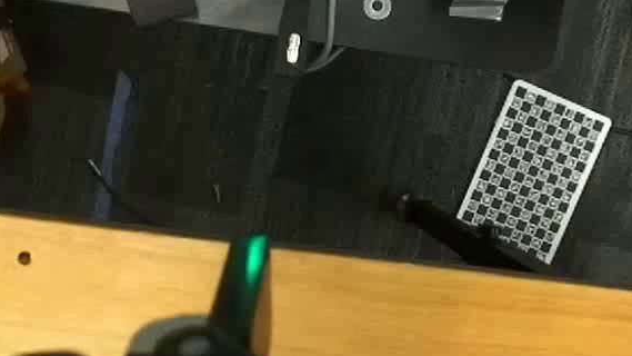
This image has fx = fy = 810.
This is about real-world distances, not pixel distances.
The straight-line distance between point column 580, row 51 and point column 22, row 278 is 46 inches.
Measured from the camera, point column 22, row 278 is 21 inches away.
The actual distance between point column 257, row 250 and point column 170, row 306 is close to 16 inches.
The real-world distance between point column 150, row 33 and point column 347, row 21 is approximately 34 inches.
In this image, point column 580, row 51 is behind point column 347, row 21 by roughly 35 inches.
